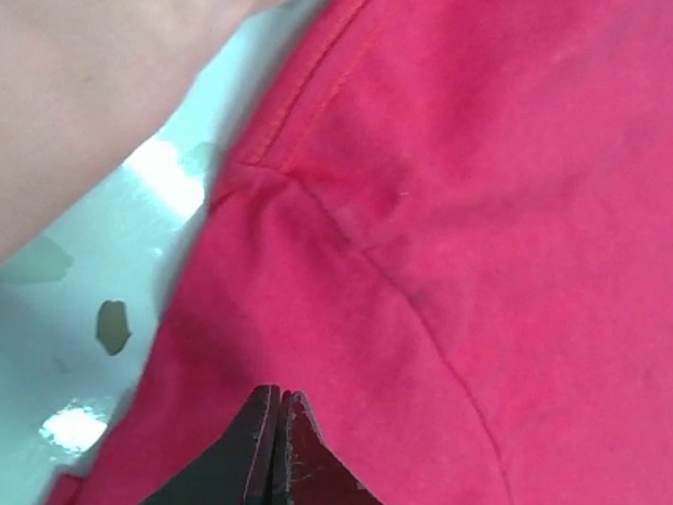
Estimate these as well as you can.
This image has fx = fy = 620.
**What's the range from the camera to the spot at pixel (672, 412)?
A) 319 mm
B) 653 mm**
A

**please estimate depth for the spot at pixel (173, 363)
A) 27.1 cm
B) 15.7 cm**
B

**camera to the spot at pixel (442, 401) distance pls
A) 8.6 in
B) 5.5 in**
A

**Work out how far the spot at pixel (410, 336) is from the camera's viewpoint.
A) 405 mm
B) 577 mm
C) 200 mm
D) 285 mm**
C

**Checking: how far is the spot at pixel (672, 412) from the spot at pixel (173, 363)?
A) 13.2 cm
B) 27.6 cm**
B

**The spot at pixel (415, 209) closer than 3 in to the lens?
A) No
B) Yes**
A

